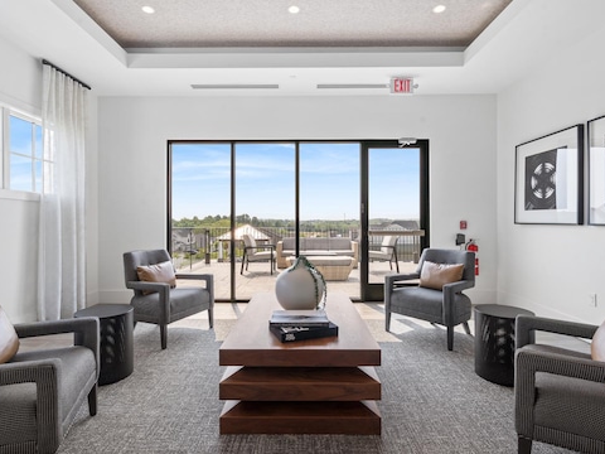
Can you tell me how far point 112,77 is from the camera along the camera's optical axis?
4.39 m

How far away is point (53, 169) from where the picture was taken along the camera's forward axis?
13.5ft

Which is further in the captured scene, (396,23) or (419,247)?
(419,247)

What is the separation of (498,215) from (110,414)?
4882mm

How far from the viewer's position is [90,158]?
4.91 m

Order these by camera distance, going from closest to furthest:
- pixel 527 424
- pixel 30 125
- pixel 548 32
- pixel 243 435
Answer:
1. pixel 527 424
2. pixel 243 435
3. pixel 548 32
4. pixel 30 125

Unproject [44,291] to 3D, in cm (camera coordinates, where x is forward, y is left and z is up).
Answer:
(393, 270, -68)

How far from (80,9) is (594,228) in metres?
4.97

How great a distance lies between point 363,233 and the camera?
17.1 feet

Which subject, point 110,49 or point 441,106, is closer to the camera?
point 110,49

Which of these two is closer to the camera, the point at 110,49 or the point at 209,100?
the point at 110,49

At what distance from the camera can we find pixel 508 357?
2.62 m

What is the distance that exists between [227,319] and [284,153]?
2408 millimetres

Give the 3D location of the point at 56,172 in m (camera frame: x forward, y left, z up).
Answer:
(4.14, 2.72, 0.61)

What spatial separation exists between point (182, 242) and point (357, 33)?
3.56 metres

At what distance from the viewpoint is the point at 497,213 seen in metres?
5.09

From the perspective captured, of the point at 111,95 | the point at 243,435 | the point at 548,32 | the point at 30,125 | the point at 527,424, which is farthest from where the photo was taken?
the point at 111,95

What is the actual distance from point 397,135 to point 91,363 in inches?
172

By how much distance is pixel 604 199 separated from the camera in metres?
3.30

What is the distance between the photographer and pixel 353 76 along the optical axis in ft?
14.2

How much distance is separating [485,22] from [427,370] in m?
3.27

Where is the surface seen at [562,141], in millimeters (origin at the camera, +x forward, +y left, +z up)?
(3816, -2607, 853)

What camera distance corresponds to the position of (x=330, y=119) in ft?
16.7
